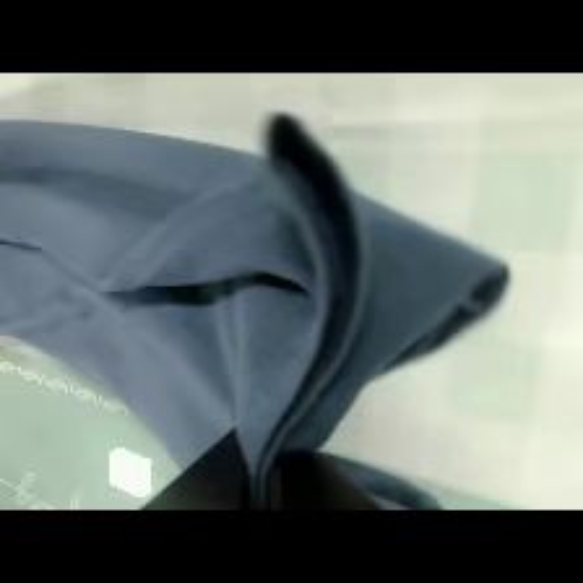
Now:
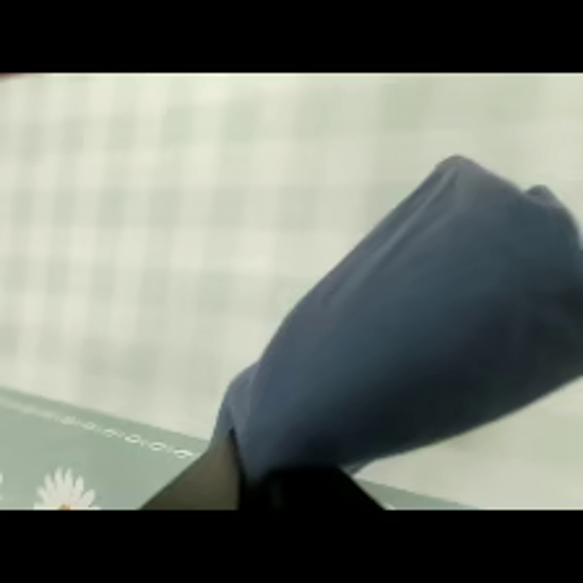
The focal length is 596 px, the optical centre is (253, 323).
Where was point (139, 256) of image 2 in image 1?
out of view
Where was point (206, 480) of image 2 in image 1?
on the gripper
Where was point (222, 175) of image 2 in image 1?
out of view
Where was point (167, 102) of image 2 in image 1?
out of view
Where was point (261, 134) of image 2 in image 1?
out of view
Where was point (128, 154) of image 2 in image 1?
out of view
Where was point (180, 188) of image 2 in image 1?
out of view
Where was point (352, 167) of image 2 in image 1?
out of view
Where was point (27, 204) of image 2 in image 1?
out of view
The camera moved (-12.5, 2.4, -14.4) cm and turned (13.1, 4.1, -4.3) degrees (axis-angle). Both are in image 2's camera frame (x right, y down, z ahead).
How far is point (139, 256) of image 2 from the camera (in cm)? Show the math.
Match in image 1: out of view, so can't triangulate
Estimated depth ≈ 62.4 cm
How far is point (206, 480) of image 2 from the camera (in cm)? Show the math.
Match in image 1: it moves with the camera, so can't triangulate
Estimated depth ≈ 14.5 cm
